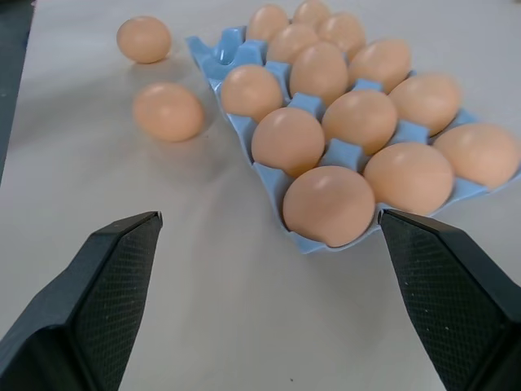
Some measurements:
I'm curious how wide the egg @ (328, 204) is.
0.043 m

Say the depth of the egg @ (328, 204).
0.150 m

